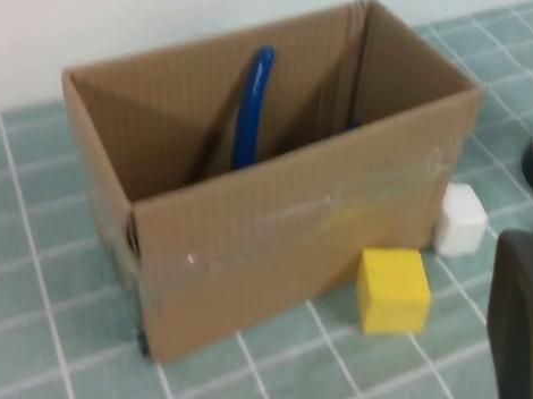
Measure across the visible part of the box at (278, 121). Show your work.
True size ≈ 16.7 cm
Endpoints: (255, 27), (320, 292)
Size in the image = √((320 − 255)² + (292 − 27)²) = 273 px
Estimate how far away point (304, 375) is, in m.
0.39
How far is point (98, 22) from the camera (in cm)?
52.7
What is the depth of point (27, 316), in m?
0.41
